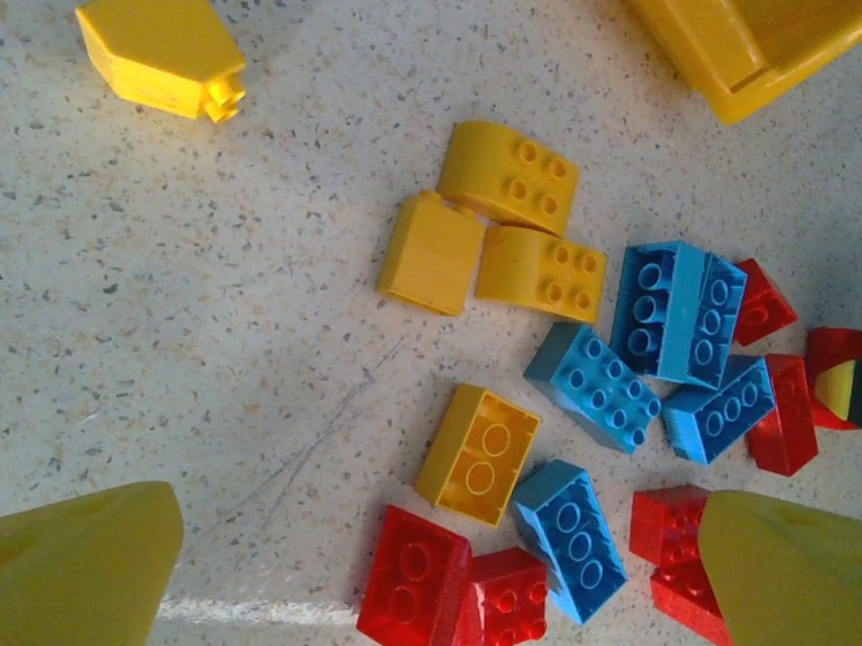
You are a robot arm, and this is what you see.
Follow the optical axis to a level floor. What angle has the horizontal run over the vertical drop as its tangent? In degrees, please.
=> 27
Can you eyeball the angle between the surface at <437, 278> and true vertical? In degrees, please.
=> 89
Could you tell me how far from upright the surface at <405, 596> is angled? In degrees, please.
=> 35
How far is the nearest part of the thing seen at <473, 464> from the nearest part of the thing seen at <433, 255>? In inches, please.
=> 1
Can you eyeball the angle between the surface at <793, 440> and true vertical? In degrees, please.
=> 89
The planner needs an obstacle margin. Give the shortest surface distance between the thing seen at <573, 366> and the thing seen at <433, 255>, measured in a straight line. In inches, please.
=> 2
